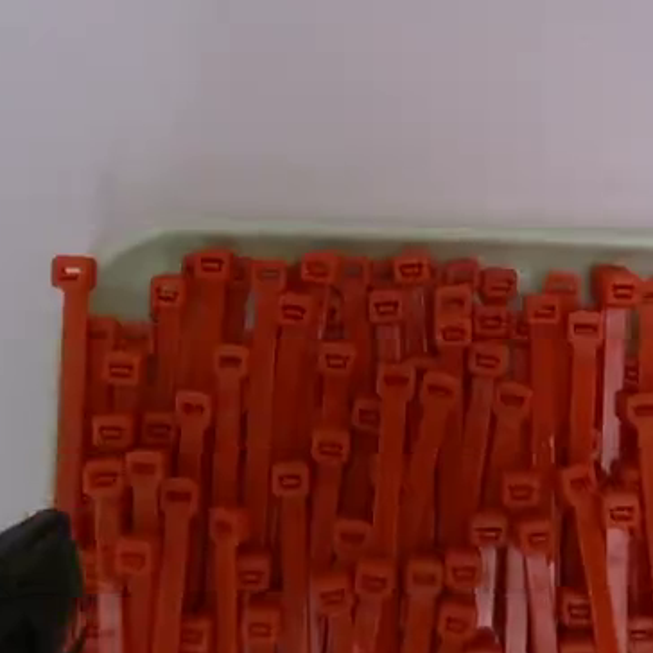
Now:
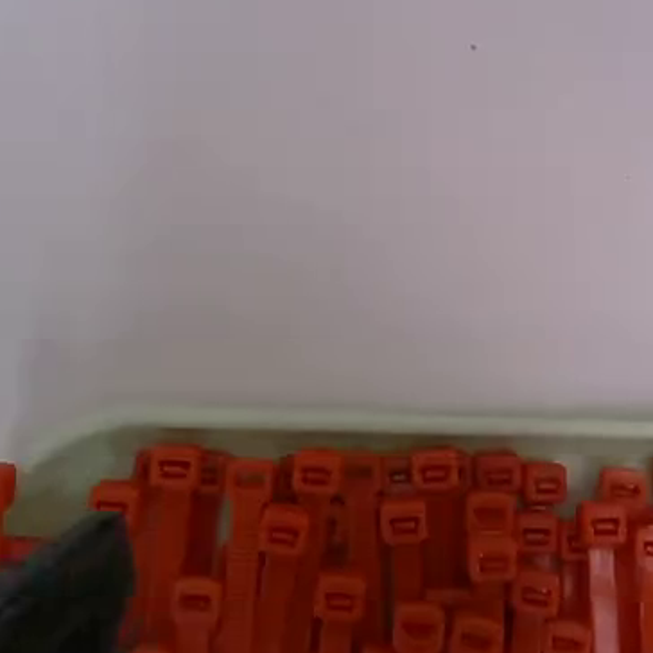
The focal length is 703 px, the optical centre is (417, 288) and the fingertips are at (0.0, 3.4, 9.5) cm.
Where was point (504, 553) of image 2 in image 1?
[462, 326]
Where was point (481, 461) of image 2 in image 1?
[450, 268]
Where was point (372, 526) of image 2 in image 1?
[362, 312]
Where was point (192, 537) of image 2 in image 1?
[226, 316]
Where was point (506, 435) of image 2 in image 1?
[471, 241]
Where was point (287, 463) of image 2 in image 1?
[297, 263]
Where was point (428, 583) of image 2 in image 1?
[406, 355]
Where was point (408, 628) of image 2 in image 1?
[387, 380]
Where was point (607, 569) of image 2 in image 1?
[544, 345]
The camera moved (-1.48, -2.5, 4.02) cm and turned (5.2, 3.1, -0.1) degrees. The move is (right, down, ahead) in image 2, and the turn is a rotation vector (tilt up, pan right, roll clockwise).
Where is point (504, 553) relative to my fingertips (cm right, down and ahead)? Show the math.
Match in image 1: (462, 326)
Lens distortion: small
Corrected for the turn = (462, 326) rotated by (-5.2, -3.1, 0.1) degrees = (424, 390)
Shift in y = 390 − 553 = -163 px
Pixels from centre = 390 − 288 = 102 px
Depth = (focal length × move down − pixels from centre × move ahead) ÷ shift = (703 × (-2.5) − 102 × 4.02) ÷ (-163) = (-1757.5 − 410.04) ÷ (-163) = -2167.54 ÷ (-163) = 13.3 cm
Right of the camera = (x − centre x) × depth ÷ focal length = (504 − 417) × 13.3 ÷ 703 = 1.6 cm
Down from the camera = (y − centre y) × depth ÷ focal length = (553 − 288) × 13.3 ÷ 703 = 5.0 cm
From the fingertips = (right, down, depth) − fingertips = (1.6, 5.0, 13.3) − (0.0, 3.4, 9.5) = (1.6, 1.6, 3.8) cm
If I closed now, would that point be between the fingertips? no
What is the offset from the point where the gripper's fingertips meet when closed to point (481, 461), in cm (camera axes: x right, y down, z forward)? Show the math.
Match in image 1: (450, 268)
Lens distortion: small
Corrected for the turn = (450, 268) rotated by (-5.2, -3.1, 0.1) degrees = (412, 332)
Shift in y = 332 − 461 = -129 px
Pixels from centre = 332 − 288 = 44 px
Depth = (focal length × move down − pixels from centre × move ahead) ÷ shift = (703 × (-2.5) − 44 × 4.02) ÷ (-129) = (-1757.5 − 176.88) ÷ (-129) = -1934.38 ÷ (-129) = 15.0 cm
Right of the camera = (x − centre x) × depth ÷ focal length = (481 − 417) × 15.0 ÷ 703 = 1.4 cm
Down from the camera = (y − centre y) × depth ÷ focal length = (461 − 288) × 15.0 ÷ 703 = 3.7 cm
From the fingertips = (right, down, depth) − fingertips = (1.4, 3.7, 15.0) − (0.0, 3.4, 9.5) = (1.4, 0.3, 5.5) cm
If I closed now, would that point be between the fingertips? no
